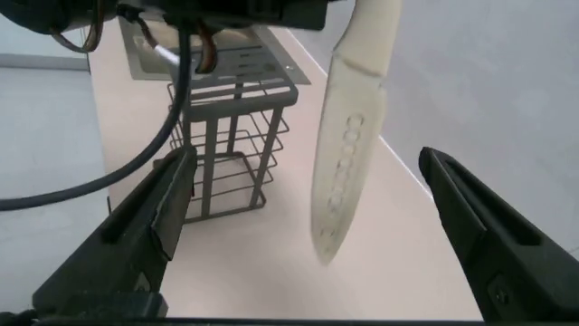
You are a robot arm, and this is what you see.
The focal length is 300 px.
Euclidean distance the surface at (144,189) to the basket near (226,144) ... 42.3cm
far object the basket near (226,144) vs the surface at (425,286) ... the basket near (226,144)
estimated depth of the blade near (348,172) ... 13.4cm
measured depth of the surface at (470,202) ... 9.0cm
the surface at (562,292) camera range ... 6.4cm
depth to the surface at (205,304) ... 32.4cm
